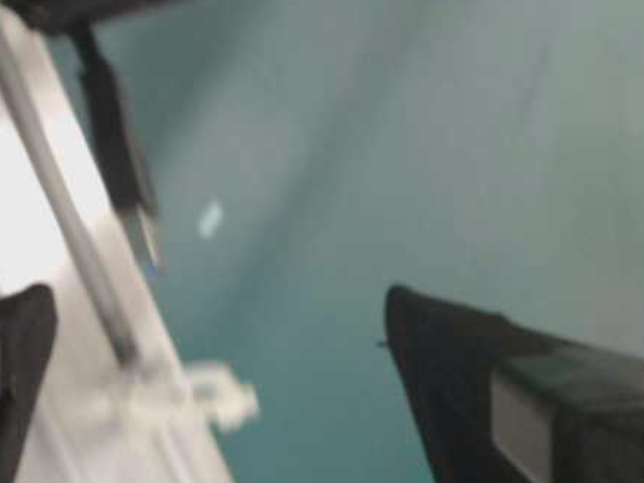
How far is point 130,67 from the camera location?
0.300 m

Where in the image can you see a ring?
(192, 396)

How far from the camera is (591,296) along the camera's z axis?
1.489 ft

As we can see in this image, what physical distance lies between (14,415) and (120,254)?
0.388 feet

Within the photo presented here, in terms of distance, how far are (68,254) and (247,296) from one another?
84mm

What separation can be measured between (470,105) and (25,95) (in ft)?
0.739

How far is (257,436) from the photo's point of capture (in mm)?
309

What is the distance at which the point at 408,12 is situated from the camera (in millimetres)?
398

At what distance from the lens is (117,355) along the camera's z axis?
0.249 meters

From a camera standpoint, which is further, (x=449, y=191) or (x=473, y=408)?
(x=449, y=191)

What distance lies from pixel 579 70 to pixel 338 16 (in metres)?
0.164

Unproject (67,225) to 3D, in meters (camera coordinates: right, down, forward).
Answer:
(-0.068, -0.004, 0.246)

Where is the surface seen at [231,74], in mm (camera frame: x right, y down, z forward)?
(-32, -58, 328)

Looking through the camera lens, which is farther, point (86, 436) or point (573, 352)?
point (86, 436)

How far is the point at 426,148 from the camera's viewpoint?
391 millimetres

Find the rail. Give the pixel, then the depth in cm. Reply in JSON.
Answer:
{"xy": [0, 177], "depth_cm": 23.3}

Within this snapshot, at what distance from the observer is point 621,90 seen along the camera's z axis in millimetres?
504

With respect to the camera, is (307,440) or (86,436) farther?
(307,440)

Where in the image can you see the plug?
[124,163]

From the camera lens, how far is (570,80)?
1.551ft
